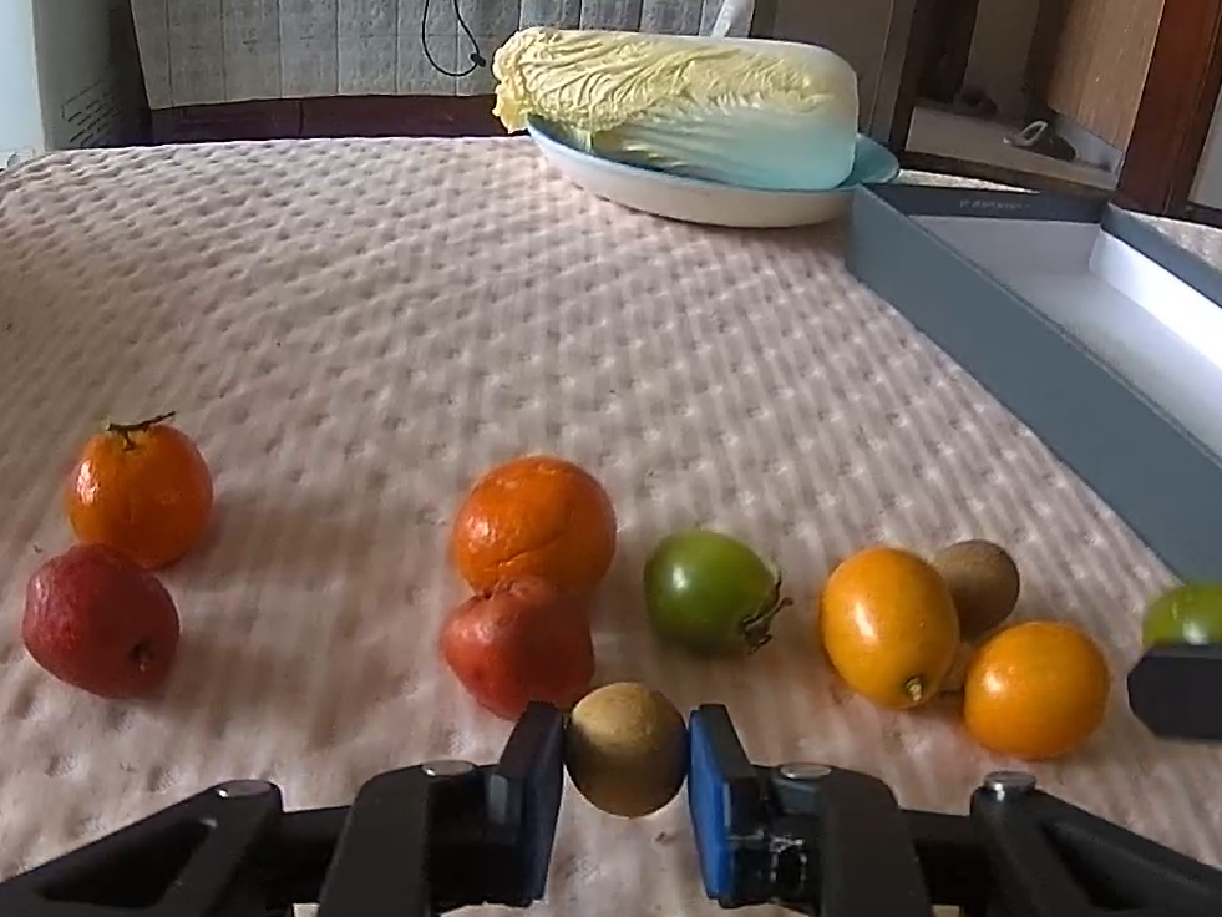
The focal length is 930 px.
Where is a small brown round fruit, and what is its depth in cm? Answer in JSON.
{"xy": [625, 738], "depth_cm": 14.1}
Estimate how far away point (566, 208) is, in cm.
44.9
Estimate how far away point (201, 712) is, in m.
0.188
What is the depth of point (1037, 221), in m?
0.445
